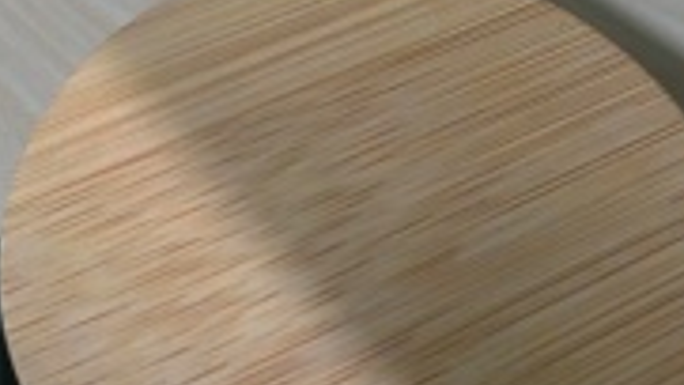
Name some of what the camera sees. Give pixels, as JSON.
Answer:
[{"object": "round bamboo lid", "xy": [376, 281]}]

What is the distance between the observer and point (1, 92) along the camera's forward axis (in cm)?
22.5

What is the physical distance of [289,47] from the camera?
2.70 inches

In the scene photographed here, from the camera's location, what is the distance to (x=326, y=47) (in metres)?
0.069

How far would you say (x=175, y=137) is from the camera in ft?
0.209
